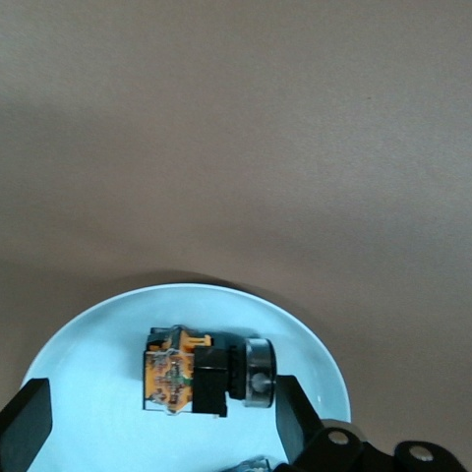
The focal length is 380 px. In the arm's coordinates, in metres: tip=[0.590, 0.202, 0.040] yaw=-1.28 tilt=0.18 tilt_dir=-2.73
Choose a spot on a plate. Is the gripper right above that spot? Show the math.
Plate: at (88, 373)
Spot straight below the gripper: (167, 353)
Gap right in the image ≈ -0.046 m
Gap up in the image ≈ -0.026 m
Image right, in the arm's axes = (cos(yaw), sin(yaw)) = (cos(-1.28), sin(-1.28)) = (0.287, -0.958)
Image up, in the arm's axes = (-sin(yaw), cos(yaw)) = (0.958, 0.287)
Move = gap right · image right + gap up · image up = -0.046 · (0.287, -0.958) + (-0.026) · (0.958, 0.287) = (-0.038, 0.037) m
New position = tip + move = (0.590, 0.202) + (-0.038, 0.037) = (0.552, 0.239) m
Length of the move = √((-0.038)² + 0.037²) = 0.053 m
Lined up (within 0.02 m)? 0.053 ≥ 0.02, so no
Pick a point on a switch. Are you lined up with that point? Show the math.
Switch: at (207, 379)
Spot straight below the gripper: (167, 353)
Gap right in the image ≈ 0.019 m
Gap up in the image ≈ -0.013 m
Image right, in the arm's axes = (cos(yaw), sin(yaw)) = (cos(-1.28), sin(-1.28)) = (0.287, -0.958)
Image up, in the arm's axes = (-sin(yaw), cos(yaw)) = (0.958, 0.287)
Move = gap right · image right + gap up · image up = 0.019 · (0.287, -0.958) + (-0.013) · (0.958, 0.287) = (-0.007, -0.022) m
New position = tip + move = (0.590, 0.202) + (-0.007, -0.022) = (0.583, 0.180) m
Length of the move = √((-0.007)² + (-0.022)²) = 0.023 m
Lined up (within 0.02 m)? 0.023 ≥ 0.02, so no
